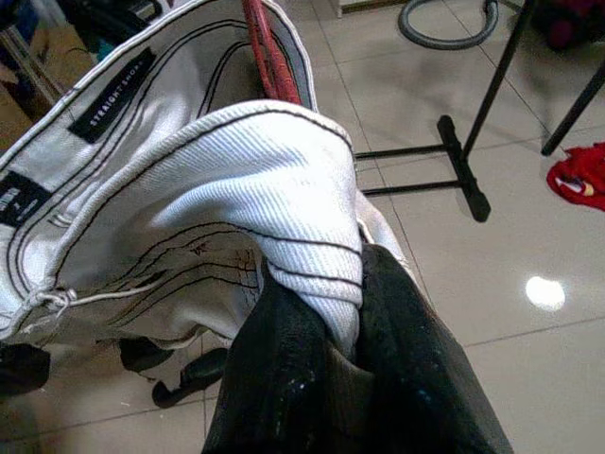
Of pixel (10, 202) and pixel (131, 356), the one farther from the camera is pixel (131, 356).
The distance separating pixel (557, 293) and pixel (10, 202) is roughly 1079 millimeters.
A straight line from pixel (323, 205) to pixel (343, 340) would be 23 millimeters long.
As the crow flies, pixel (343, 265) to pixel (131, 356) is 653 millimeters.
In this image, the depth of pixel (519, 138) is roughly 1199 millimeters.
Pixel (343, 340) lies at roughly 63 millimeters from the camera.
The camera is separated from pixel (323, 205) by 65 millimeters.
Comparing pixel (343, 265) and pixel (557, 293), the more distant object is pixel (557, 293).
